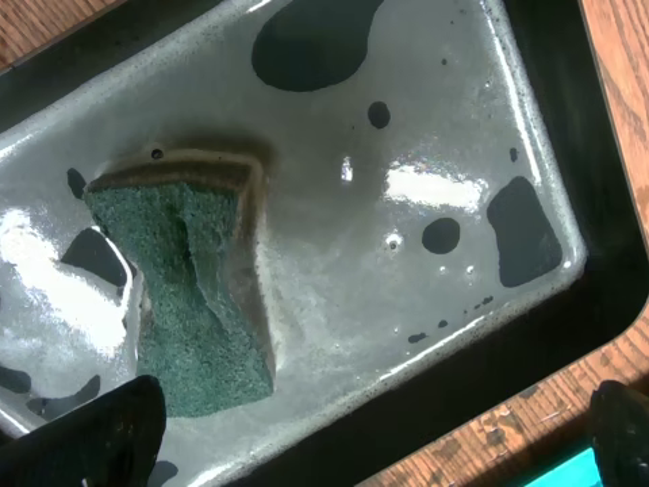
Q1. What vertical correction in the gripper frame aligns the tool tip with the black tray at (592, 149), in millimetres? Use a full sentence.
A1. The up/down offset of the black tray at (592, 149) from the tool axis, in the end effector's frame, is 32 millimeters up.

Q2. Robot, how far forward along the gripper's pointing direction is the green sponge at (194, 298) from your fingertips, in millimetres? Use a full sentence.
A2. The forward offset of the green sponge at (194, 298) from the gripper's fingertips along the gripper's axis is 52 millimeters.

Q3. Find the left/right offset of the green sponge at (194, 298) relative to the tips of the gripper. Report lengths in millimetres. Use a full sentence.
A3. Relative to the jaws, the side-to-side position of the green sponge at (194, 298) is 60 millimeters left.

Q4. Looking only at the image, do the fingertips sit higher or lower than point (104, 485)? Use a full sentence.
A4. The fingertips are higher in the image.

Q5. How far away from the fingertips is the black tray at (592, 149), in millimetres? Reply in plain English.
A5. Straight-line range from the fingertips to the black tray at (592, 149): 126 millimeters.

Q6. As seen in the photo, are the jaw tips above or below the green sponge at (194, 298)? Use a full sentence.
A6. The jaw tips appear below the green sponge at (194, 298) in the photo.

